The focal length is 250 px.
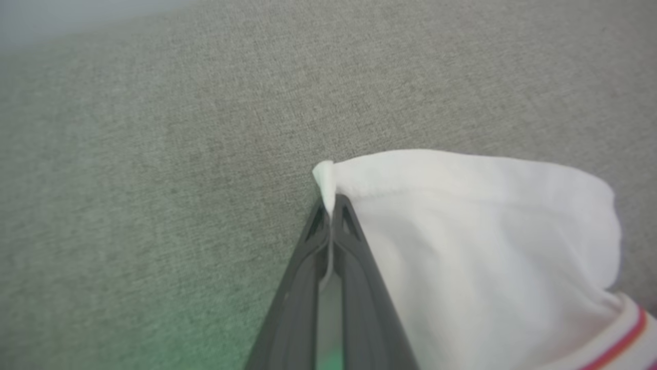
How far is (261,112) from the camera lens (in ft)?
0.334

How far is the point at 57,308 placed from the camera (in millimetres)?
75

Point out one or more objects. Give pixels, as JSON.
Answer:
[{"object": "garment", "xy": [461, 231]}]

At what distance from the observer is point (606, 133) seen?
0.348 feet
